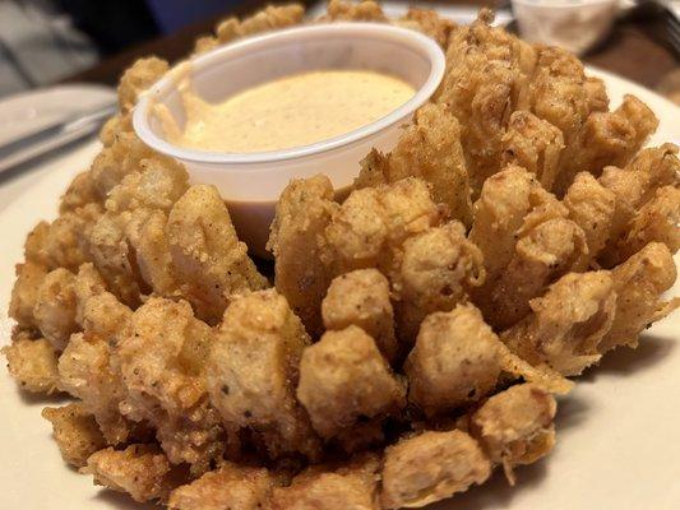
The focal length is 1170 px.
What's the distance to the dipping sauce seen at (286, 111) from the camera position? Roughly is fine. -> 28 centimeters
